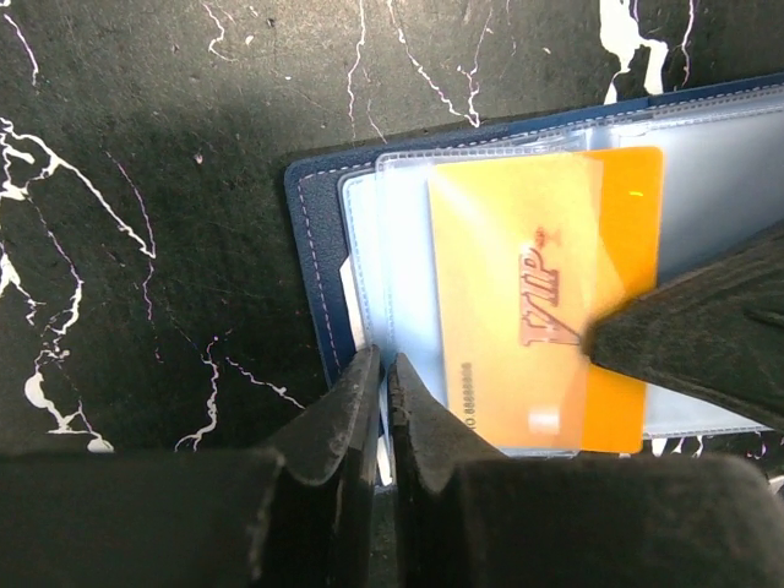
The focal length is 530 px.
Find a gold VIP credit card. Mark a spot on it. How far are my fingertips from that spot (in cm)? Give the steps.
Where the fingertips would meet: pixel (380, 362), depth ≈ 14.9 cm
Gold VIP credit card: pixel (544, 219), depth ≈ 13.6 cm
Forward = object depth − fingertip depth = 13.6 − 14.9 = -1.3 cm
Right of the fingertips ≈ 4.2 cm
Down from the fingertips ≈ -3.8 cm
Distance = √(forward² + right² + down²) = √((-1.3)² + 4.2² + (-3.8)²) = 5.8 cm
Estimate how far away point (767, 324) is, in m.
0.12
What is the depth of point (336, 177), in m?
0.13
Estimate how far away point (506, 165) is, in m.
0.13
